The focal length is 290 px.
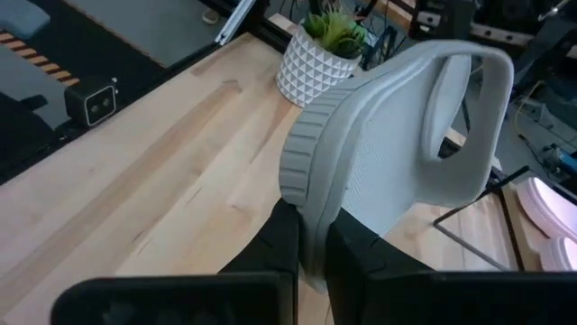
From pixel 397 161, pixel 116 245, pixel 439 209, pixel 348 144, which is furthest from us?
pixel 439 209

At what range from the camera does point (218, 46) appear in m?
0.601

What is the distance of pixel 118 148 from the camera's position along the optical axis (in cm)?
36.2

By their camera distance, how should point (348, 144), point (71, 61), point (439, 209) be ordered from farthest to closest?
point (71, 61) > point (439, 209) > point (348, 144)

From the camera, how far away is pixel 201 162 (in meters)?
0.404

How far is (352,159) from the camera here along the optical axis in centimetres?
9.0

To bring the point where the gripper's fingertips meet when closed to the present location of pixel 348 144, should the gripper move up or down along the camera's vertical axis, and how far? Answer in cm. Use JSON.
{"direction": "up", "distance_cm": 2.3}

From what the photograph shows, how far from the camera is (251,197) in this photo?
1.325ft

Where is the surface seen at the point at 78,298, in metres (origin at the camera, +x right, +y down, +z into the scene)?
(-0.025, 0.016, 0.035)

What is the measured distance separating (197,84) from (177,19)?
75.74 inches

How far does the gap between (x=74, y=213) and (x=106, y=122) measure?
13.3 centimetres

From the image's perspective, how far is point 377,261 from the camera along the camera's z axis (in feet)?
0.205

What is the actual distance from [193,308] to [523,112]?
515.0 centimetres

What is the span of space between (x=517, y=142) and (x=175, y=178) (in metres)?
4.165

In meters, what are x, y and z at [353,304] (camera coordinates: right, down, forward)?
(0.015, 0.032, 0.065)

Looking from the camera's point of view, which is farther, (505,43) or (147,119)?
(147,119)

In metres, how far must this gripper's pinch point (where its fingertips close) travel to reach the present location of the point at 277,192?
0.323

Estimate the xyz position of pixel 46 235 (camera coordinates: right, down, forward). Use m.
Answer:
(-0.226, 0.070, 0.273)

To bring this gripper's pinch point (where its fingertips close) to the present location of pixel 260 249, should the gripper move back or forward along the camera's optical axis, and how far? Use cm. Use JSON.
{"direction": "back", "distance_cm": 4.1}

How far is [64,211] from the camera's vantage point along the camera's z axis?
0.958 feet

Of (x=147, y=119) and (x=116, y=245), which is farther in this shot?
(x=147, y=119)

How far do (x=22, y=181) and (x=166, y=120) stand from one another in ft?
0.583

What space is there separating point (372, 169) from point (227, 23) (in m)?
0.575

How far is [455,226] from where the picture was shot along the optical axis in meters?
0.563

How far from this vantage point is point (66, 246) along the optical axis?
275 mm

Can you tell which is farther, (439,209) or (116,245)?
(439,209)

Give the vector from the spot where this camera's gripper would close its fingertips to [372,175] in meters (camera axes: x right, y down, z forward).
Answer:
(0.032, -0.011, 0.038)
